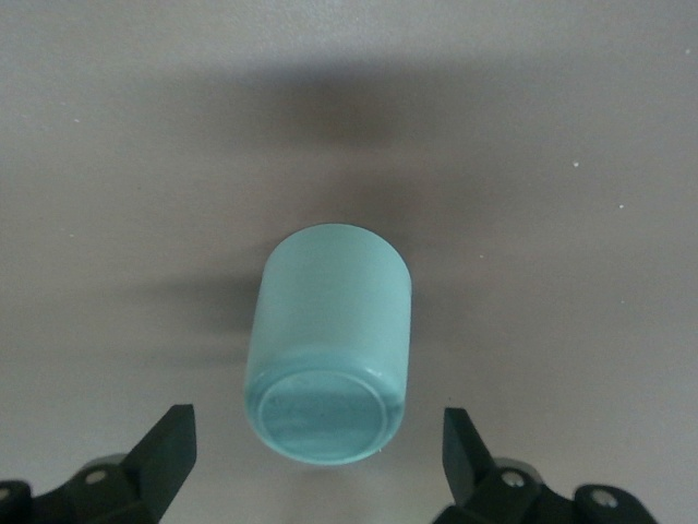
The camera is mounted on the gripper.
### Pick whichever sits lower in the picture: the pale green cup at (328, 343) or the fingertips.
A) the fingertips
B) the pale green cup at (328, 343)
A) the fingertips

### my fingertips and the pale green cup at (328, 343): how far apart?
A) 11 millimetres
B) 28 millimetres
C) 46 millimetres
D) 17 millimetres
C) 46 millimetres

